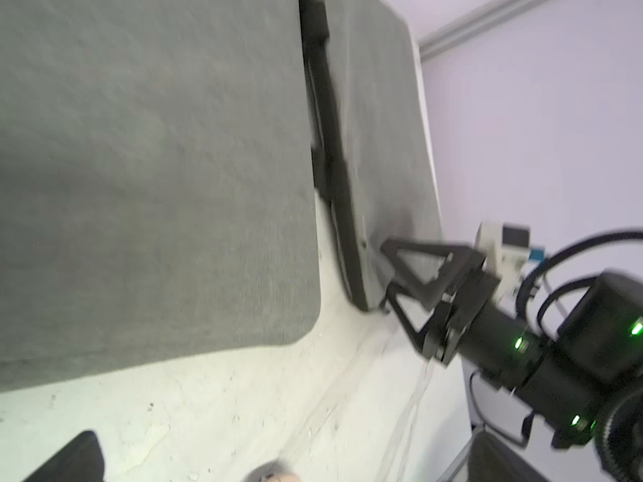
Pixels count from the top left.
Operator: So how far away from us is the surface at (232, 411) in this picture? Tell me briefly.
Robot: 244 mm.
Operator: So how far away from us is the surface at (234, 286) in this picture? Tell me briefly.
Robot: 216 mm.
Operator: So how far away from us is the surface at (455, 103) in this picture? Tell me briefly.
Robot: 805 mm.
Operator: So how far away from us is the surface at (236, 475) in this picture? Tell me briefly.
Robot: 238 mm.
